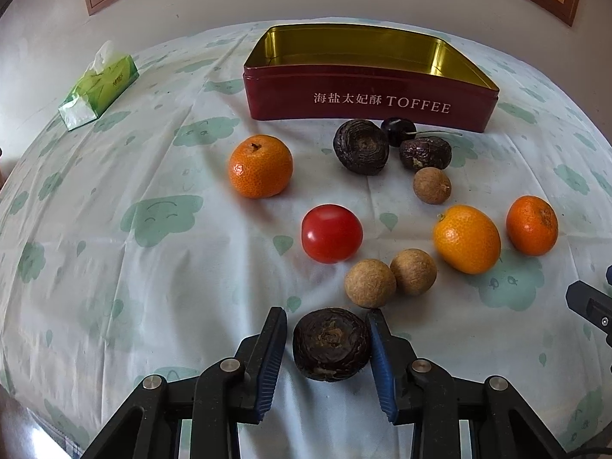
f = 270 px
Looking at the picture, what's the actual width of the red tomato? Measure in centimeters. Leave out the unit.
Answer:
3.1
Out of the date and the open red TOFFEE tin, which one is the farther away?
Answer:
open red TOFFEE tin
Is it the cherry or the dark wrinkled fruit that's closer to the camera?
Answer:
dark wrinkled fruit
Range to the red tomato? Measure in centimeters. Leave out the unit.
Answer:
12.6
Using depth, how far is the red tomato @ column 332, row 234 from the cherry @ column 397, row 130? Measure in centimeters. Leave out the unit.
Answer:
10.8
